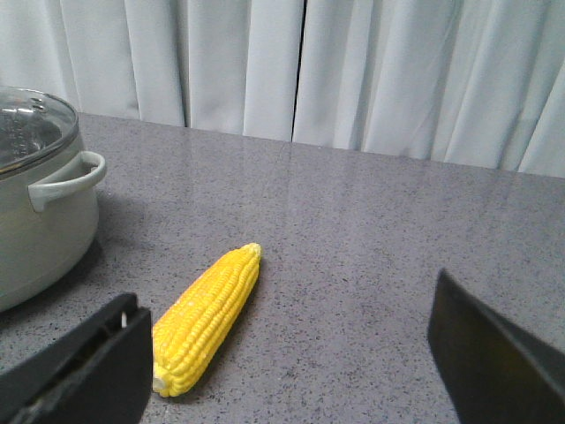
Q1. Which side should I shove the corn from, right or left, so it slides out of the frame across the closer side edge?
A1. right

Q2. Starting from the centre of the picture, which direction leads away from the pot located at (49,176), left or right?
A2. right

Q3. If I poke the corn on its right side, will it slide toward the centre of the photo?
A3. no

